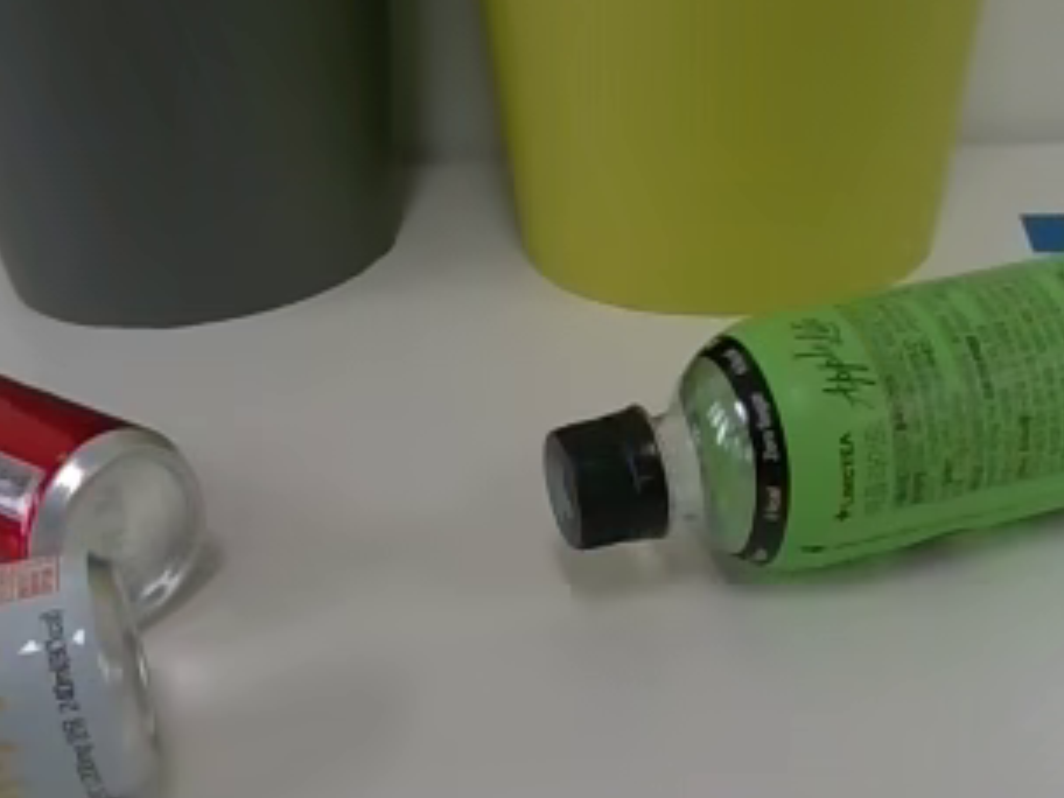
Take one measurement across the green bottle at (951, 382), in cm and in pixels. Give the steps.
Physical size ≈ 6.1 cm
Opposite edges: (930, 281), (983, 527)
Size in the image = √((983 - 930)² + (527 - 281)²) = 252 px
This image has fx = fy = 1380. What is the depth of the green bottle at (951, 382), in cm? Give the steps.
Distance = focal length · physical size / size in the image = 1380 · 6.1 / 252 = 33.4 cm
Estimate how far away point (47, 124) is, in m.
0.450
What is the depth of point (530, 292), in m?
0.500
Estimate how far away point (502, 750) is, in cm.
30.3
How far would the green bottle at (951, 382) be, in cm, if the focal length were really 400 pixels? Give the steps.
Distance = focal length · physical size / size in the image = 400 · 6.1 / 252 = 9.7 cm
